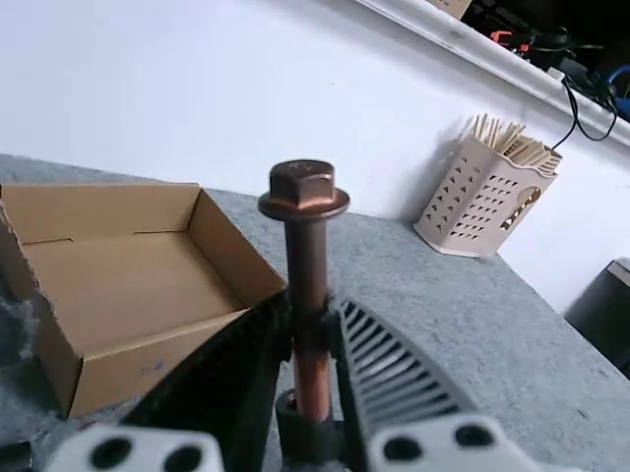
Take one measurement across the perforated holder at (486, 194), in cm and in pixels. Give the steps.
Real size ≈ 16.2 cm
Opposite edges: (453, 254), (509, 160)
Size in the image = sqrt((509 - 453)^2 + (254 - 160)^2) = 109 px
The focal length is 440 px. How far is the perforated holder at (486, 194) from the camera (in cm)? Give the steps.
Distance = focal length * real size / size in the image = 440 * 16.2 / 109 = 65.4 cm
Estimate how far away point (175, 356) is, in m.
0.28
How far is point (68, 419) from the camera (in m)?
0.24
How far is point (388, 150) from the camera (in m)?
0.60
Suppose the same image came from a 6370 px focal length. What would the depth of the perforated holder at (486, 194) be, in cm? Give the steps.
Distance = focal length * real size / size in the image = 6370 * 16.2 / 109 = 946.7 cm
